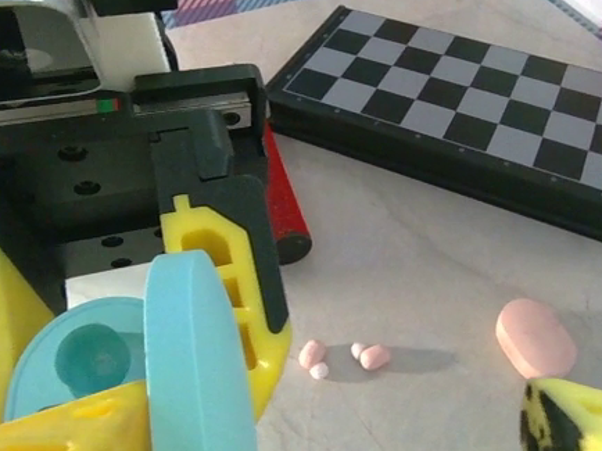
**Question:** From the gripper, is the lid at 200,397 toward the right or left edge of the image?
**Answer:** left

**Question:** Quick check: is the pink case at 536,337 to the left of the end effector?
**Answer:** no

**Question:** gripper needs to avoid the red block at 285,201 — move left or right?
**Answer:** right

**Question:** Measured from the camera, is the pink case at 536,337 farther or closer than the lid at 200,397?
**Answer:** farther

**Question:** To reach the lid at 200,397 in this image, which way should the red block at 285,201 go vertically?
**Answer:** down

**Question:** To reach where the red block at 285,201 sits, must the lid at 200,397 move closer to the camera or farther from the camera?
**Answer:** farther

